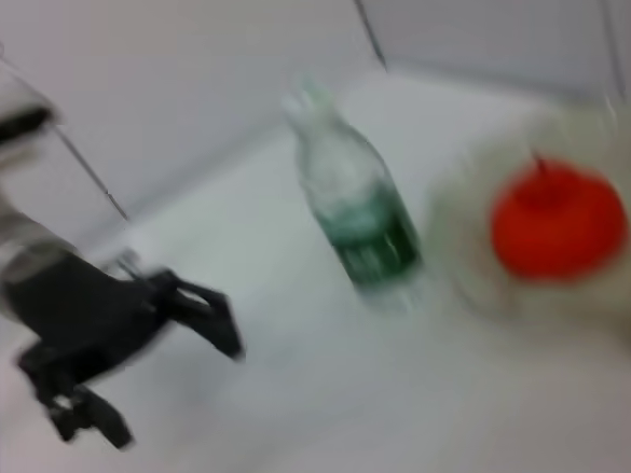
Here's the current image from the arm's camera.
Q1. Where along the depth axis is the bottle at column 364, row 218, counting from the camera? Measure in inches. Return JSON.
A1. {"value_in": 17.2}

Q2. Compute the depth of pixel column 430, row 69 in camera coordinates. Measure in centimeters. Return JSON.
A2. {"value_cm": 80.8}

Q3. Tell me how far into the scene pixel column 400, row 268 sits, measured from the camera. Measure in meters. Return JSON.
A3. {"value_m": 0.468}

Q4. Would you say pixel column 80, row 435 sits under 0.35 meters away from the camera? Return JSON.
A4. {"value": false}

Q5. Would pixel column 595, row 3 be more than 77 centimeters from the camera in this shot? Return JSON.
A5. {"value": false}

